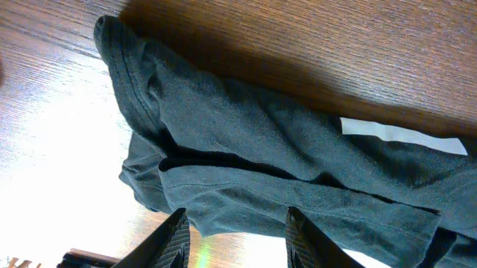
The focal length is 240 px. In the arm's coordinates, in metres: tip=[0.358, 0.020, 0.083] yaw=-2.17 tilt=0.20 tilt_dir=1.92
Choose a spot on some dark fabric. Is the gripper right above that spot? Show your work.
Dark fabric: pixel (239, 156)
Where the gripper would land: (250, 129)
Error right in the image ≈ -0.006 m
Error up in the image ≈ -0.026 m
Image right, in the arm's axes = (cos(yaw), sin(yaw)) = (cos(-2.17), sin(-2.17)) = (-0.564, -0.826)
Image up, in the arm's axes = (-sin(yaw), cos(yaw)) = (0.826, -0.564)
Move = error right × image right + error up × image up = -0.006 × (-0.564, -0.826) + (-0.026) × (0.826, -0.564) = (-0.018, 0.020) m
Target = tip + move = (0.358, 0.020) + (-0.018, 0.020) = (0.340, 0.040) m
Length of the move = √((-0.018)² + 0.020²) = 0.027 m
Lined up (within 0.02 m)? 0.027 ≥ 0.02, so no
